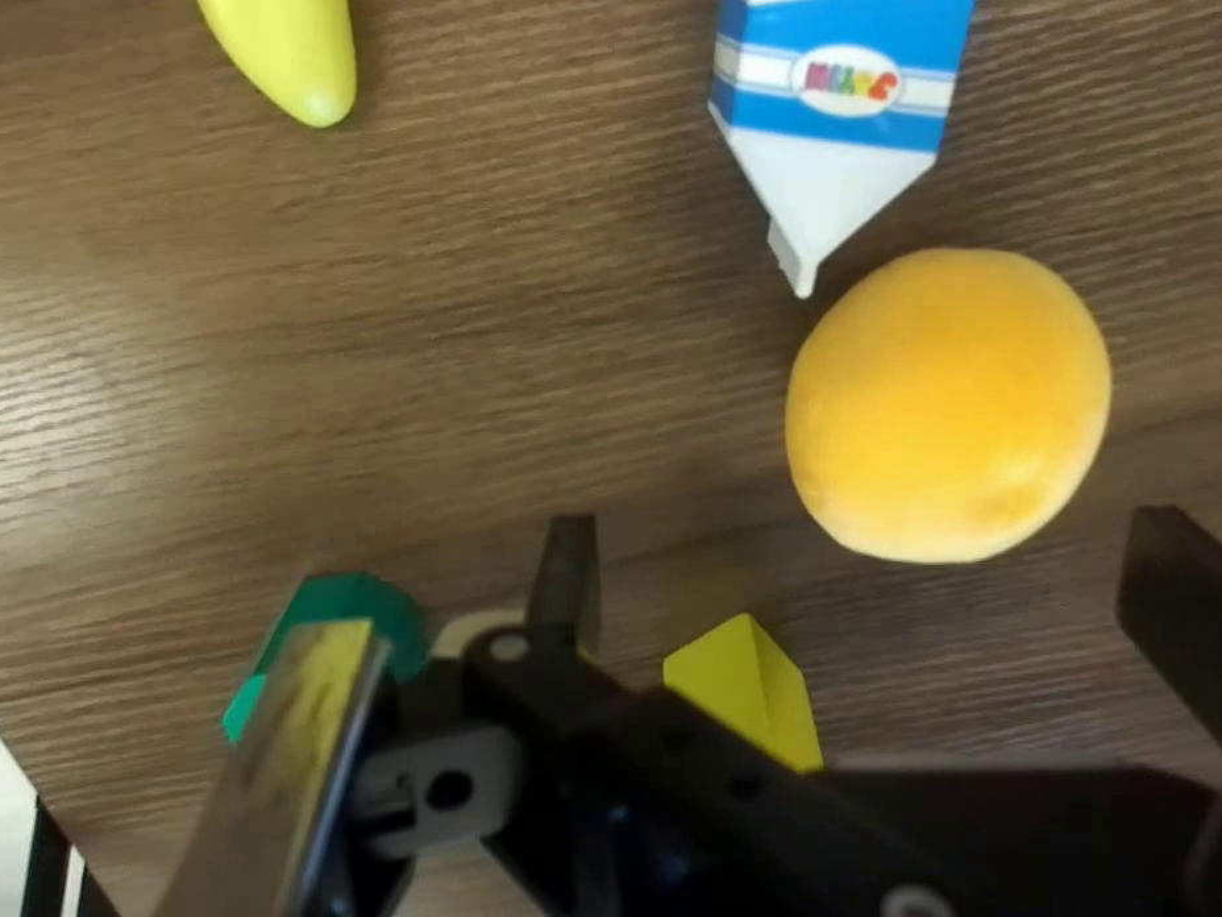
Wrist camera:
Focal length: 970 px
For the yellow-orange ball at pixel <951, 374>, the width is 6.3 centimetres.
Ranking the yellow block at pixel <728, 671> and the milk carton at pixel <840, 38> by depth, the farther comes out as the yellow block.
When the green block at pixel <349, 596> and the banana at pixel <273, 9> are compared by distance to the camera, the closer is the banana.
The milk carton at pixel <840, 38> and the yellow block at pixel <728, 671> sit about 16.0 centimetres from each other.
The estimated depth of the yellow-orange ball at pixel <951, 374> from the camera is 18.3 centimetres.
